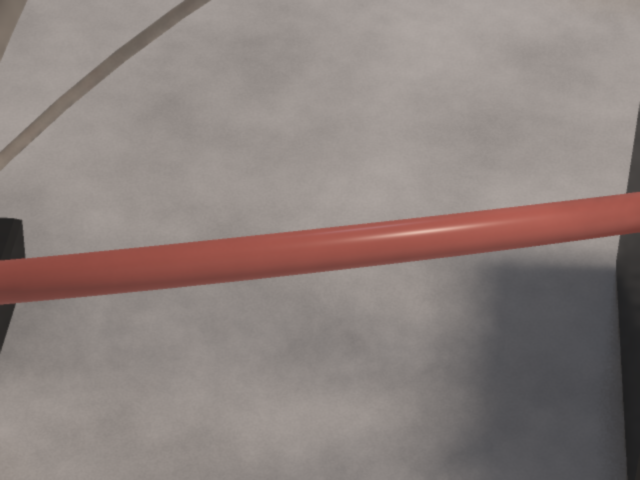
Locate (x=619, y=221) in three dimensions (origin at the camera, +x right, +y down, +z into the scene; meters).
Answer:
(0.077, -0.005, 0.517)

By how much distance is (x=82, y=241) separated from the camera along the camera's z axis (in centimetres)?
68.8

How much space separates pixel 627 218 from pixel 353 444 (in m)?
0.135

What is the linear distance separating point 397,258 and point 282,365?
161 millimetres

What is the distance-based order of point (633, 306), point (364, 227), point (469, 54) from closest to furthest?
point (364, 227) < point (633, 306) < point (469, 54)

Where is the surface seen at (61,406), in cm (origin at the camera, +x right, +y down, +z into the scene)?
(-8.0, 5.2, 62.3)

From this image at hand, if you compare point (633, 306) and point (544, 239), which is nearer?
point (544, 239)

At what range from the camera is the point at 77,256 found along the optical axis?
477 mm

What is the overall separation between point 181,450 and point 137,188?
134mm

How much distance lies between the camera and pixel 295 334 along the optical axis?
652 mm

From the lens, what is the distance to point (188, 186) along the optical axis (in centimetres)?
71.4

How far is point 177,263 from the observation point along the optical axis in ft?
1.553

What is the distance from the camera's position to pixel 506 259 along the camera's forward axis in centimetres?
68.5

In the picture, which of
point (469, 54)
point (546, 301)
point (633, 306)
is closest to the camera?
point (633, 306)

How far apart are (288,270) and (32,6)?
1.181 feet

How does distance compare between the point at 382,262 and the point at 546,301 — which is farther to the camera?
the point at 546,301

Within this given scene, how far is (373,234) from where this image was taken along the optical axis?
1.584ft

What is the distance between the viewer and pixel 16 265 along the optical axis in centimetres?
47.8

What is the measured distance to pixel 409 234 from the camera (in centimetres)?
48.5

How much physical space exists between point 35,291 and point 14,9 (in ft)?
0.482

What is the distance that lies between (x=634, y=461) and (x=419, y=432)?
0.069 metres

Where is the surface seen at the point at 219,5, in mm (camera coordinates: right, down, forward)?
(-41, -95, 810)
